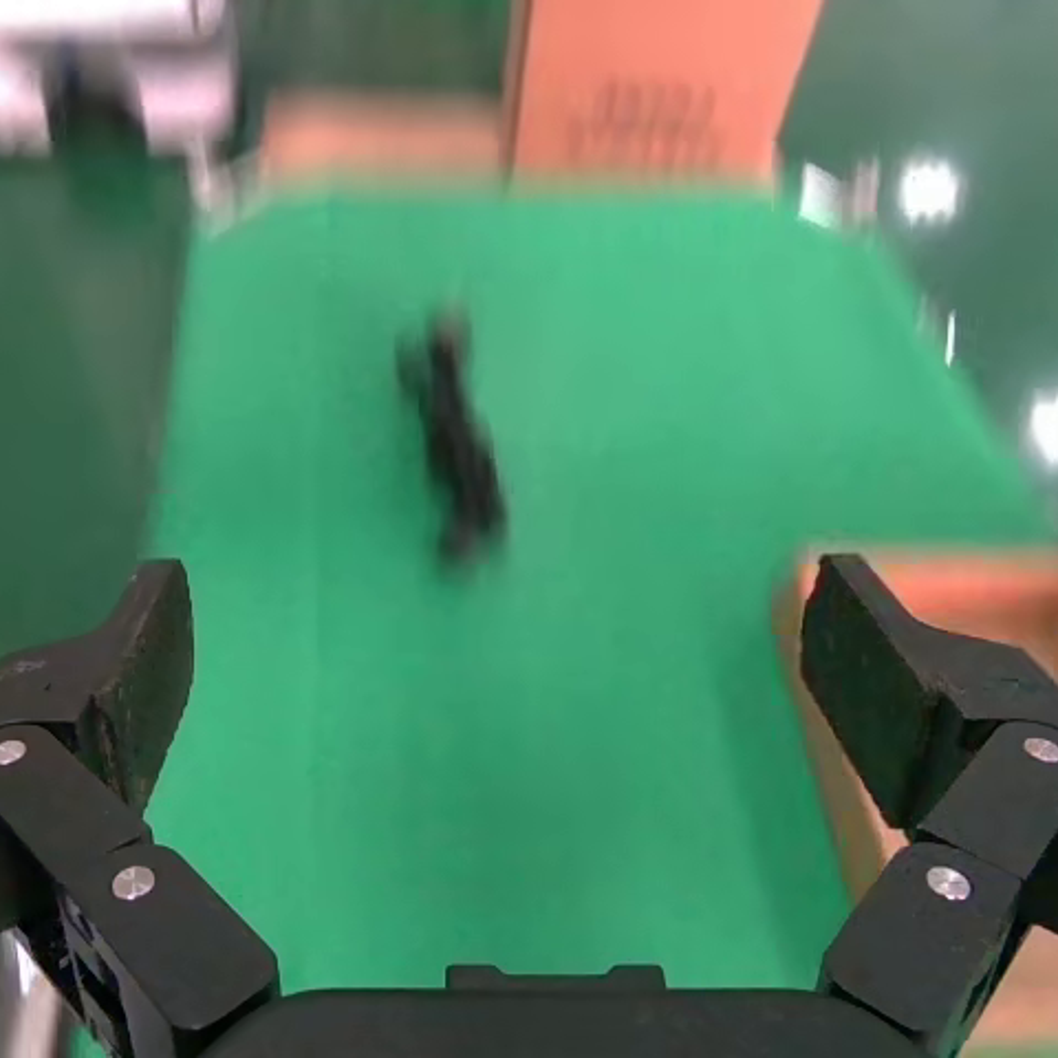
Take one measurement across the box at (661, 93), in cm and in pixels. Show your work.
Physical span ~ 35.4 cm
Endpoints: (508, 93), (790, 93)
Span in the image = 790 - 508 = 282 px
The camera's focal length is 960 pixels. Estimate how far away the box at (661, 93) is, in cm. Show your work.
Depth = focal length * physical span / span in the image = 960 * 35.4 / 282 = 120.5 cm
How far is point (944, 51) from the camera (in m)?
2.242
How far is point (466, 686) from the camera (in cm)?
54.1
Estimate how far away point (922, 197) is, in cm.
187.6
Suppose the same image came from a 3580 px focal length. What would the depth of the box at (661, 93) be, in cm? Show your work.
Depth = focal length * physical span / span in the image = 3580 * 35.4 / 282 = 449.4 cm
